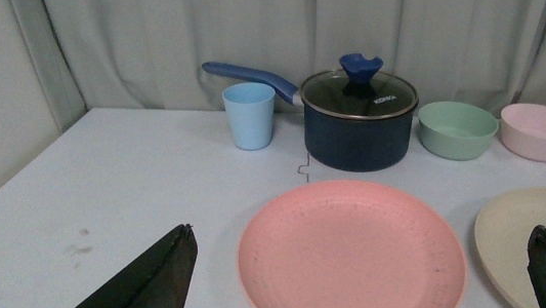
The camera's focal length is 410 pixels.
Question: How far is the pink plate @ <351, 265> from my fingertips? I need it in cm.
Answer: 34.5 cm, roughly.

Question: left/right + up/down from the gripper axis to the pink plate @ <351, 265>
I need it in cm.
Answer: Move the gripper 2.9 cm right and 25.6 cm down.

